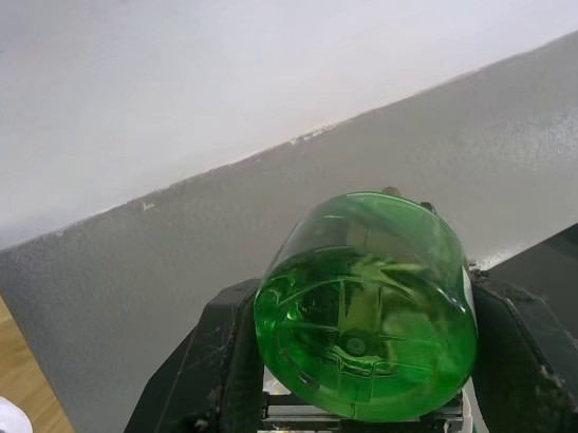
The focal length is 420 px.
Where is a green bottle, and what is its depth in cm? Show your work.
Location: (366, 319)
Endpoints: (256, 322), (470, 294)
Apparent size = sqrt((470 - 256)^2 + (322 - 294)^2) = 216 px
Physical size: about 4.1 cm
Distance = focal length * physical size / apparent size = 420 * 4.1 / 216 = 8.0 cm
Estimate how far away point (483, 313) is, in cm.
8.2
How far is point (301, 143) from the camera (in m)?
0.632
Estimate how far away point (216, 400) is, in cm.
6.1
